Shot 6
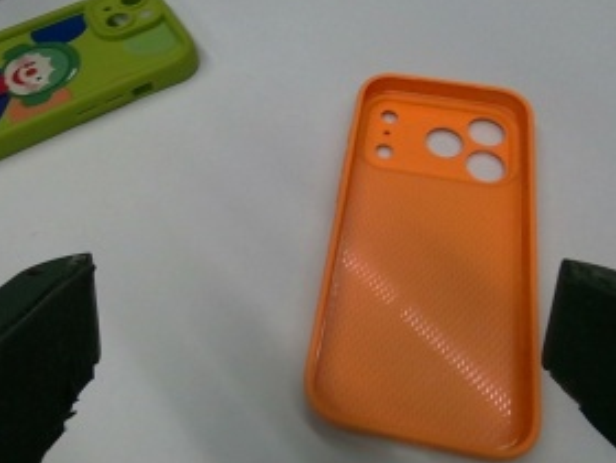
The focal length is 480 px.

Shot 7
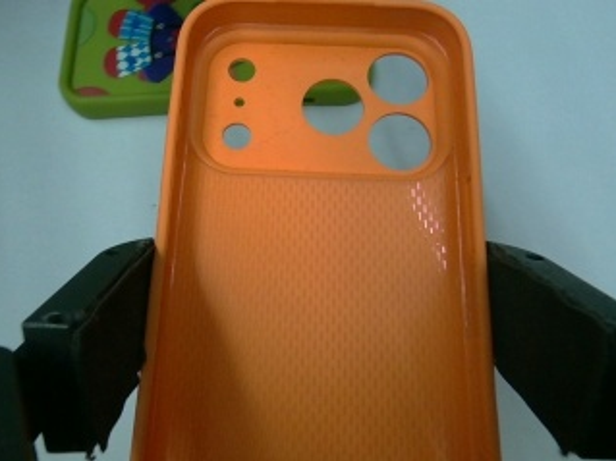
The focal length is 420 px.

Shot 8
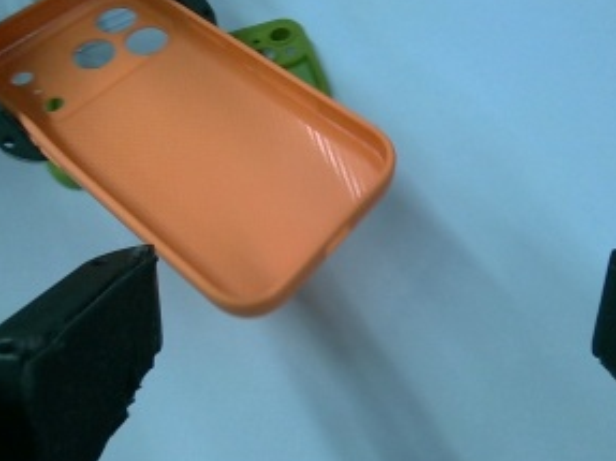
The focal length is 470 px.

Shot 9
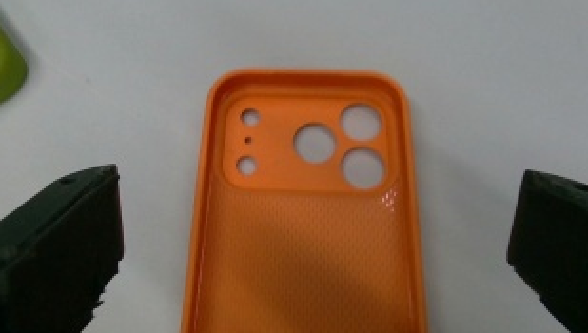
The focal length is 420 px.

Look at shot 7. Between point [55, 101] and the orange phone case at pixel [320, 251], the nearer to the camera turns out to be the orange phone case at pixel [320, 251].
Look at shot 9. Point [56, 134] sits 163 mm from the camera.
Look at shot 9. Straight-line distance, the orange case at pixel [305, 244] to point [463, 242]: 55 mm.
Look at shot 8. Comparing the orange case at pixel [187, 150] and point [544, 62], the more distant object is point [544, 62].
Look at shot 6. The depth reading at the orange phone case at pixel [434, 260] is 189 mm.
